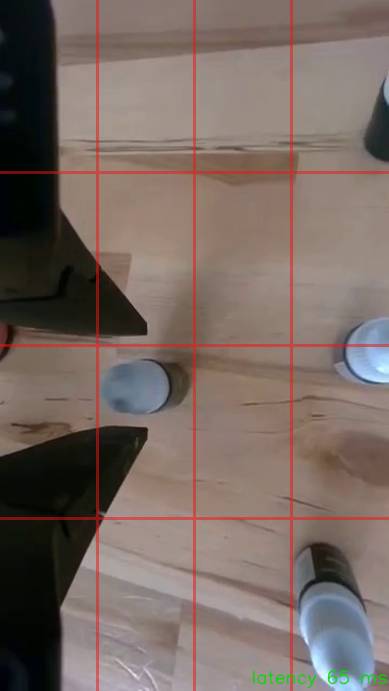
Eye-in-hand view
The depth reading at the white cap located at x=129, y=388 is 102 mm.
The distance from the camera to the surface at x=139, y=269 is 146 mm.
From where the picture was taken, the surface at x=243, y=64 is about 141 mm away.
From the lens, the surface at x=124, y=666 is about 137 mm away.
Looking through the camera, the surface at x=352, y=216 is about 127 mm away.
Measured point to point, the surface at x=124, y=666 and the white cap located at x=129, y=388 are 119 mm apart.
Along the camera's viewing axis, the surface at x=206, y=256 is 140 mm out.
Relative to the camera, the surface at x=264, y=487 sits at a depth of 128 mm.
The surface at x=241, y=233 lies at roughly 137 mm from the camera.
